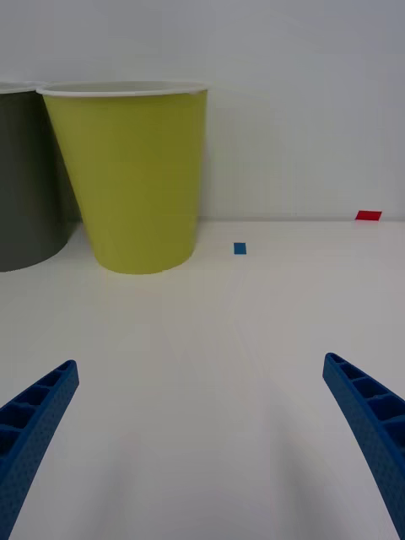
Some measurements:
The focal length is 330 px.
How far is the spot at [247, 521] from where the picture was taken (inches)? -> 8.6 inches
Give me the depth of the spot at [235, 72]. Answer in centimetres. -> 48.9 centimetres
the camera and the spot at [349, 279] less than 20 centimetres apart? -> No
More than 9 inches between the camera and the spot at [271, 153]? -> Yes
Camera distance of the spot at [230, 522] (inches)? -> 8.5 inches
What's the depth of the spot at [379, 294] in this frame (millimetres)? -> 427 millimetres
